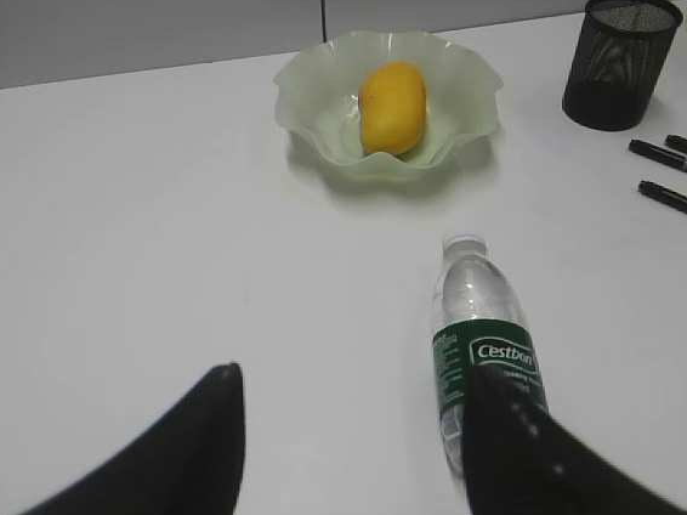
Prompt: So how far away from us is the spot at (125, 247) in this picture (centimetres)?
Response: 49.5 centimetres from the camera.

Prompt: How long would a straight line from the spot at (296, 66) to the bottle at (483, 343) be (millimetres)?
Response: Around 349 millimetres.

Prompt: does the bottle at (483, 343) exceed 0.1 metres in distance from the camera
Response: Yes.

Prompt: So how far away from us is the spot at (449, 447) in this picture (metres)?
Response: About 0.348 metres from the camera.

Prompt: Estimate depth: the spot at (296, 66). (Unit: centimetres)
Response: It's 57.8 centimetres away.

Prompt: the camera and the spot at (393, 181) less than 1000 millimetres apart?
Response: Yes.

